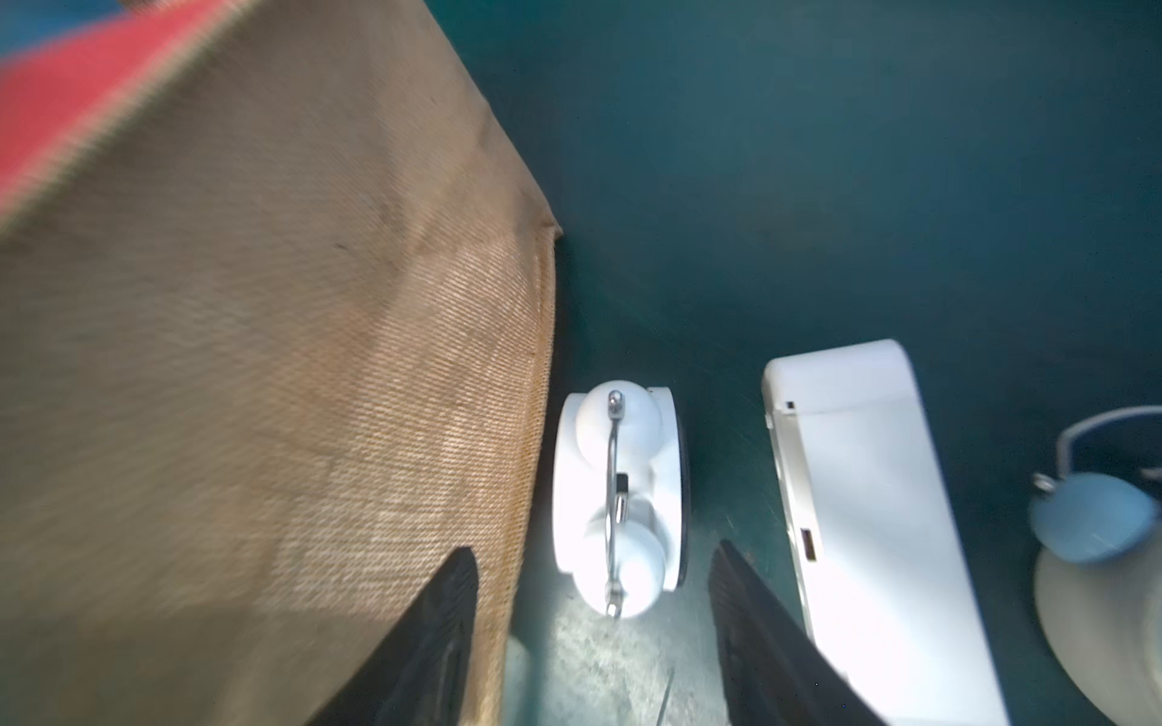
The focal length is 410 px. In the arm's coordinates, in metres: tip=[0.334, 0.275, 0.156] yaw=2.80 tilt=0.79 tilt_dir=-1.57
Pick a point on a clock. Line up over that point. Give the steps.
Clock: at (618, 497)
Spot straight below the gripper: (620, 555)
Error right in the image ≈ -0.001 m
Error up in the image ≈ 0.017 m
Image right, in the arm's axes = (cos(yaw), sin(yaw)) = (cos(2.80), sin(2.80)) = (-0.942, 0.335)
Image up, in the arm's axes = (-sin(yaw), cos(yaw)) = (-0.335, -0.942)
Move = error right × image right + error up × image up = -0.001 × (-0.942, 0.335) + 0.017 × (-0.335, -0.942) = (-0.005, -0.016) m
New position = tip + move = (0.334, 0.275) + (-0.005, -0.016) = (0.329, 0.259) m
Length of the move = √((-0.005)² + (-0.016)²) = 0.017 m
Lined up to begin with (within 0.02 m)? 0.017 < 0.02, so yes
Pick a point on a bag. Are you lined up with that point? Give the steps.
Bag: at (252, 314)
Spot straight below the gripper: (620, 555)
Error right in the image ≈ -0.075 m
Error up in the image ≈ 0.058 m
Image right, in the arm's axes = (cos(yaw), sin(yaw)) = (cos(2.80), sin(2.80)) = (-0.942, 0.335)
Image up, in the arm's axes = (-sin(yaw), cos(yaw)) = (-0.335, -0.942)
Move = error right × image right + error up × image up = -0.075 × (-0.942, 0.335) + 0.058 × (-0.335, -0.942) = (0.051, -0.080) m
New position = tip + move = (0.334, 0.275) + (0.051, -0.080) = (0.385, 0.195) m
Length of the move = √(0.051² + (-0.080)²) = 0.095 m
Lined up (within 0.02 m)? 0.095 ≥ 0.02, so no
